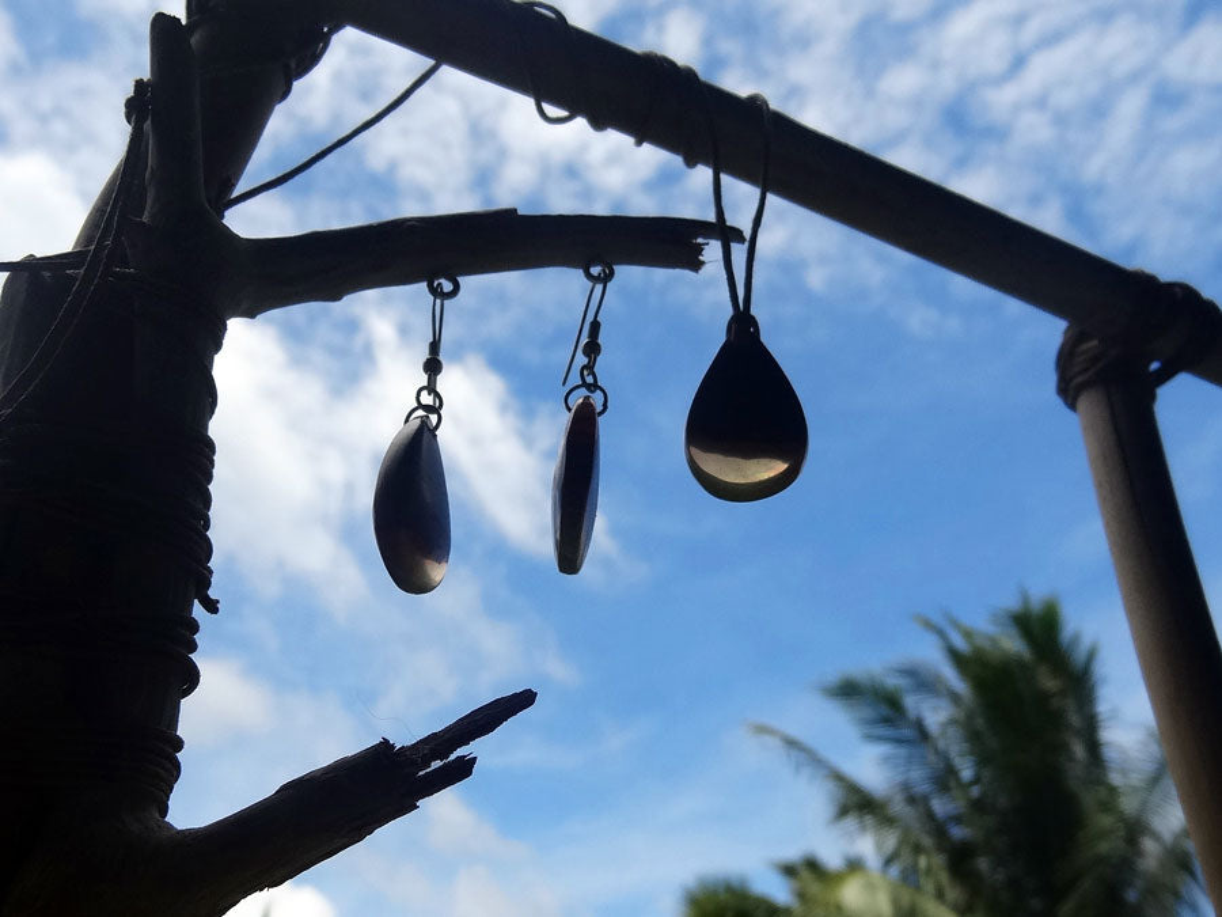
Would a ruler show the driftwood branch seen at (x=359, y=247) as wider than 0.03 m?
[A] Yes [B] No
B

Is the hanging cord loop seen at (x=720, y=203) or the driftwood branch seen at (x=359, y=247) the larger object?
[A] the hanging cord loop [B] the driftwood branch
B

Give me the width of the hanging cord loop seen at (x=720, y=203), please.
0.011 m

